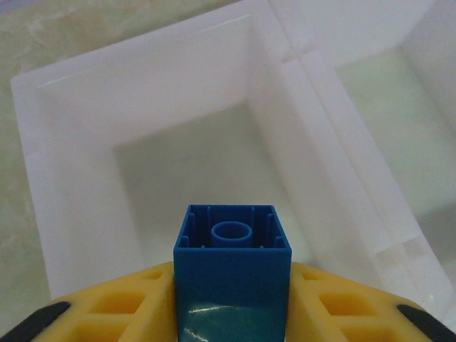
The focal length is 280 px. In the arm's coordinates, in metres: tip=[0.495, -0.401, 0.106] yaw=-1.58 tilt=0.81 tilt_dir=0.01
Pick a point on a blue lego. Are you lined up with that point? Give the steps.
Blue lego: pixel (232, 260)
Spot straight below the gripper: (231, 258)
Error right in the picture: about 0.000 m
Error up in the picture: about 0.000 m
Picture right, in the arm's axes = (cos(yaw), sin(yaw)) = (cos(-1.58), sin(-1.58)) = (-0.009, -1.000)
Picture up, in the arm's axes = (-sin(yaw), cos(yaw)) = (1.000, -0.009)
Move = error right * picture right + error up * picture up = 0.000 * (-0.009, -1.000) + 0.000 * (1.000, -0.009) = (0.000, 0.000) m
Goal = tip + move = (0.495, -0.401) + (0.000, 0.000) = (0.495, -0.401) m
Distance to move = sqrt(0.000^2 + 0.000^2) = 0.000 m
Lined up (within 0.02 m)? 0.000 < 0.02, so yes
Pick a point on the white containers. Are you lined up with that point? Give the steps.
White containers: pixel (142, 85)
Spot straight below the gripper: (231, 258)
Error right in the picture: about -0.047 m
Error up in the picture: about 0.083 m
Picture right, in the arm's axes = (cos(yaw), sin(yaw)) = (cos(-1.58), sin(-1.58)) = (-0.009, -1.000)
Picture up, in the arm's axes = (-sin(yaw), cos(yaw)) = (1.000, -0.009)
Move = error right * picture right + error up * picture up = -0.047 * (-0.009, -1.000) + 0.083 * (1.000, -0.009) = (0.083, 0.046) m
Goal = tip + move = (0.495, -0.401) + (0.083, 0.046) = (0.578, -0.355) m
Distance to move = sqrt(0.083^2 + 0.046^2) = 0.095 m
Lined up (within 0.02 m)? 0.095 >= 0.02, so no
